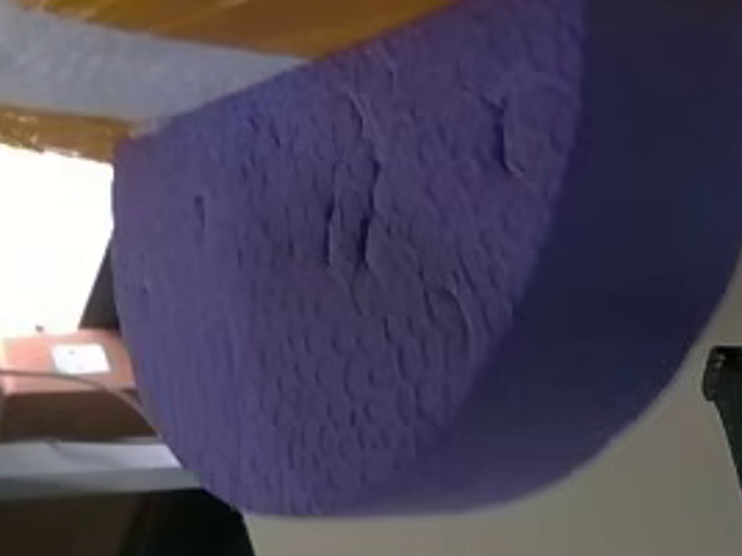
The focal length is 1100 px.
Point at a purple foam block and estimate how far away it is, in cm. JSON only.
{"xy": [447, 280], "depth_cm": 9.5}
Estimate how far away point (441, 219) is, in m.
0.095
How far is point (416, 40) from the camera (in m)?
0.097
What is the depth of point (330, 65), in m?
0.111
